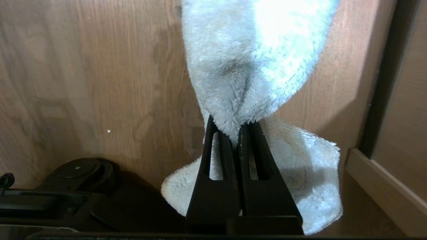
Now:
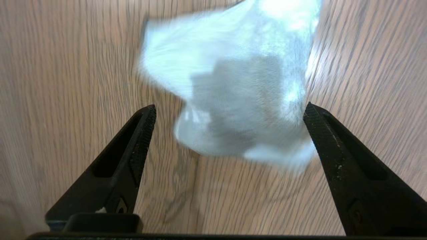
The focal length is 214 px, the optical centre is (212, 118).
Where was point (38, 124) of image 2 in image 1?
[84, 17]
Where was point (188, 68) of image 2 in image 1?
out of view
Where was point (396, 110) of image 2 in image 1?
out of view
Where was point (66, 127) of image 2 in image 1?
[105, 15]
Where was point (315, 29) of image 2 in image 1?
out of view
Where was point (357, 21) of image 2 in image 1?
out of view
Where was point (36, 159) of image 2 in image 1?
[83, 50]
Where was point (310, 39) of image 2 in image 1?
out of view
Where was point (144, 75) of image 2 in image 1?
out of view
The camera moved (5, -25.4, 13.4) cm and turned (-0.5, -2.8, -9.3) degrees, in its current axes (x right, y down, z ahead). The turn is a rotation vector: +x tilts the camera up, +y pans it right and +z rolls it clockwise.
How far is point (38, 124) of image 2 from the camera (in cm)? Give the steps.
Same point in image 1: (84, 17)
Lens distortion: small
With the camera's turn undone = (84, 17) rotated by (0.5, 2.8, 9.3) degrees = (115, -1)
Shift in y = -1 - 124 = -125 px
Pixels from centre = -1 - 118 = -119 px
Depth = (focal length * move down - pixels from centre * move ahead) / shift = (214 * (-25.4) - (-119) * 13.4) / (-125) = (-5435.6 - (-1594.6)) / (-125) = -3841 / (-125) = 30.7 cm
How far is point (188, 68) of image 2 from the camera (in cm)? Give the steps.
Same point in image 1: out of view, so can't triangulate
Depth ≈ 23.7 cm
